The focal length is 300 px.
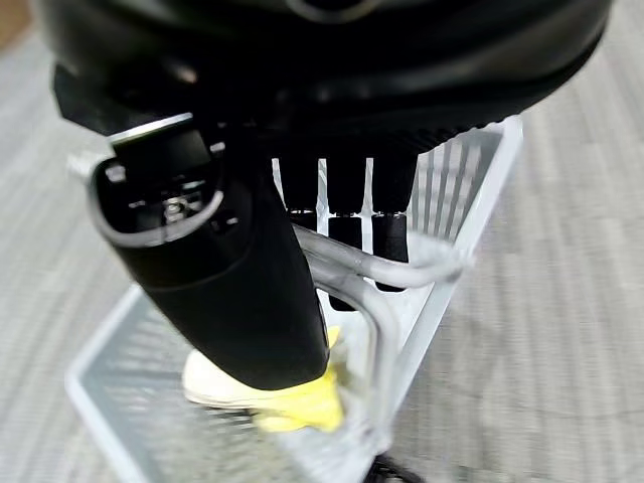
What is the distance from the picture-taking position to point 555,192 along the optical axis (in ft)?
1.923

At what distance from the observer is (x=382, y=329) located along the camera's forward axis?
130 millimetres

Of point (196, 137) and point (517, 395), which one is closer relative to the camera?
point (196, 137)

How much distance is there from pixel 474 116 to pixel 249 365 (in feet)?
0.271

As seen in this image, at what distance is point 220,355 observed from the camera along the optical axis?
82 millimetres

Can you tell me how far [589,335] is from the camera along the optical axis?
47.1 cm

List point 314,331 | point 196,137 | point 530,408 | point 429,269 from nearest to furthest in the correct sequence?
point 196,137 → point 314,331 → point 429,269 → point 530,408

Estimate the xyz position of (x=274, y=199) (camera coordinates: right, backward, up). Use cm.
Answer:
(-1.1, -6.8, 1.2)

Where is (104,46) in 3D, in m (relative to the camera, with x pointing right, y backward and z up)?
(-0.032, -0.045, 0.030)

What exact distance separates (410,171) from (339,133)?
0.170ft

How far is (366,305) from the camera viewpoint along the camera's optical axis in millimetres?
117

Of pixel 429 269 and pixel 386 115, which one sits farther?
pixel 429 269

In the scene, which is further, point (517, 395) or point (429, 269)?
point (517, 395)

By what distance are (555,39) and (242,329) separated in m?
0.082

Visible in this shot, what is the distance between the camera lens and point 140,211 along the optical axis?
2.27 inches

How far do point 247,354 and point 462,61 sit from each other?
0.080 metres

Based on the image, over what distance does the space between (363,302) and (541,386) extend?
19.30 inches

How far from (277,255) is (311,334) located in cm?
3.2

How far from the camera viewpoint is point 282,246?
0.228 feet

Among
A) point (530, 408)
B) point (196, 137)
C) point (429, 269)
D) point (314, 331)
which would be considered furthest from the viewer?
point (530, 408)

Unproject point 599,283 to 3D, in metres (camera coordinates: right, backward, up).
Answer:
(0.461, -0.504, -0.052)

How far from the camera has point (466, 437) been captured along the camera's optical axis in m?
0.435

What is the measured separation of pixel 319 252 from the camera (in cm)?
11.0
